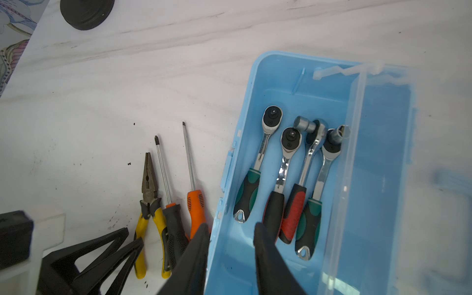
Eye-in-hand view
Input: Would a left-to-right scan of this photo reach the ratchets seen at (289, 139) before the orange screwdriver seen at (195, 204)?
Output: No.
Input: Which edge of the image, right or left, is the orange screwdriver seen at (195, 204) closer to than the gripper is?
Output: Left.
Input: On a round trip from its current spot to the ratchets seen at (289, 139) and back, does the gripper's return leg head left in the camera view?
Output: Yes.
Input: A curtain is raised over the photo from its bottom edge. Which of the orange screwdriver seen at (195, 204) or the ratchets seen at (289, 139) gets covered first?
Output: The orange screwdriver.
